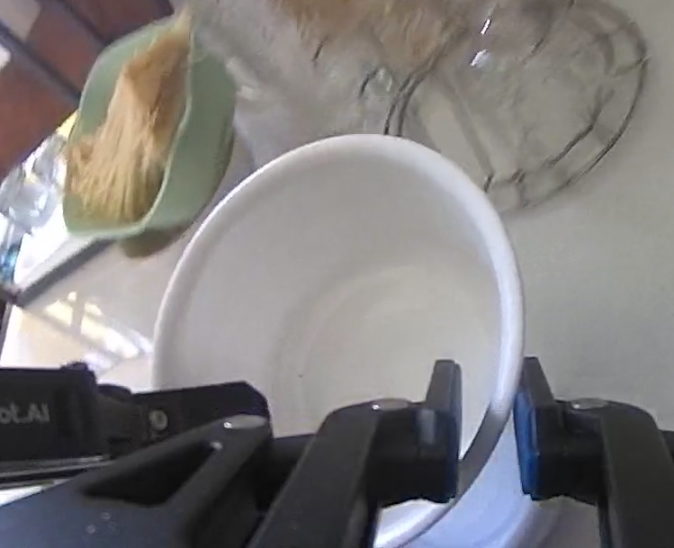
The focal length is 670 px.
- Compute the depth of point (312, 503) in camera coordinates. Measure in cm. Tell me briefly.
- Point (312, 503) has a depth from the camera of 7.2 centimeters.
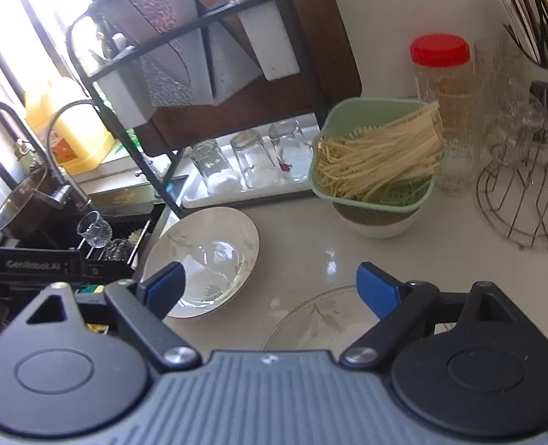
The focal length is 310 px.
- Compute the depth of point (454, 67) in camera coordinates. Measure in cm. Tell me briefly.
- Point (454, 67) has a depth from the camera of 32.2 centimeters.
